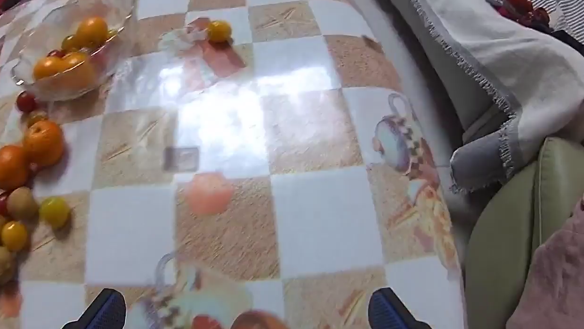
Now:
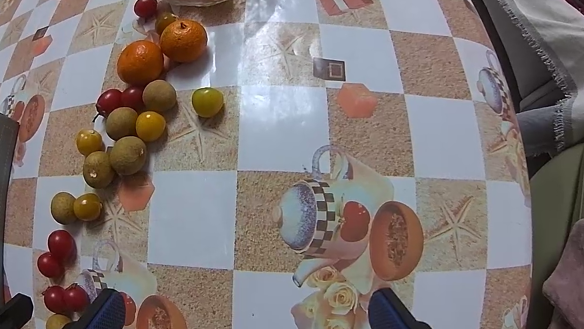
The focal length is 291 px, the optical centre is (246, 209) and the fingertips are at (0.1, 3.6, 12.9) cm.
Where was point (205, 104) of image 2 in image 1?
[50, 216]
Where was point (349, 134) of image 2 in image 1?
[197, 237]
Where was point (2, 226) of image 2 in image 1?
out of view
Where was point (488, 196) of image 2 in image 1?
[389, 283]
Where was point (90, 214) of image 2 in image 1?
out of view
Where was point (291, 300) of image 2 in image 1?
out of view
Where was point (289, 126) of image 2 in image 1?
[134, 232]
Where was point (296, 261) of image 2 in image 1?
out of view
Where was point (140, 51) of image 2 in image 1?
[6, 157]
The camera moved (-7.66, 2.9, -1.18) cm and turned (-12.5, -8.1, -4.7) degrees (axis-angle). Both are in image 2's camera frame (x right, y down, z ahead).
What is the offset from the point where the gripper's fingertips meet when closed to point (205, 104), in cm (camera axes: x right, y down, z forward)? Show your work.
Same point in image 1: (50, 216)
Lens distortion: too large to triangulate
Estimated depth: about 19.0 cm
Right of the camera: about -2.8 cm
Down from the camera: about -7.2 cm
From the fingertips = (right, down, depth) - fingertips = (-2.8, -7.2, 19.0) - (0.1, 3.6, 12.9) = (-2.9, -10.8, 6.1) cm
Between the fingers? no
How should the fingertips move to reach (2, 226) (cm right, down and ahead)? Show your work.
Same point in image 1: out of view, so can't triangulate
Estimated depth: about 21.3 cm
Right of the camera: about -24.3 cm
Down from the camera: about 1.7 cm
From the fingertips = (right, down, depth) - fingertips = (-24.3, 1.7, 21.3) - (0.1, 3.6, 12.9) = (-24.4, -1.9, 8.4) cm
Between the fingers? no
